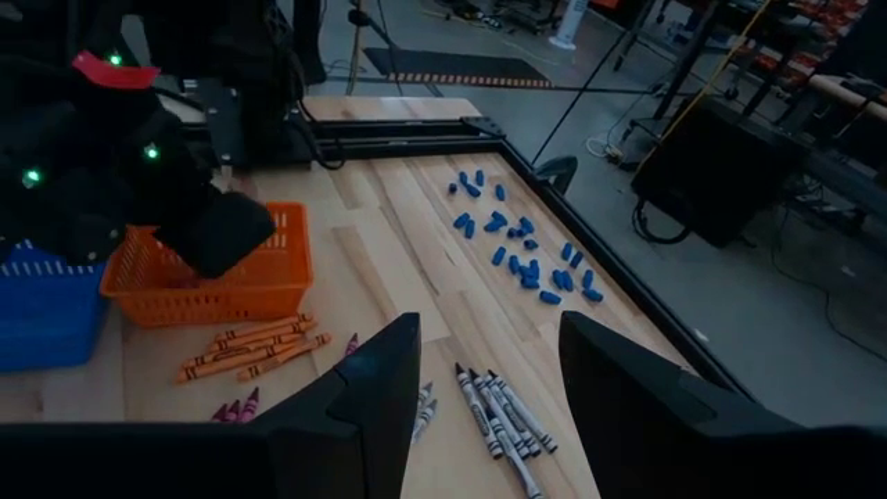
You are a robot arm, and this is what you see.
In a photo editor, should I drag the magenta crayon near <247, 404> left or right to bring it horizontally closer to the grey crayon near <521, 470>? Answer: right
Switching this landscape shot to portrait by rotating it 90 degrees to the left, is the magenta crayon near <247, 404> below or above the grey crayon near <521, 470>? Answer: below
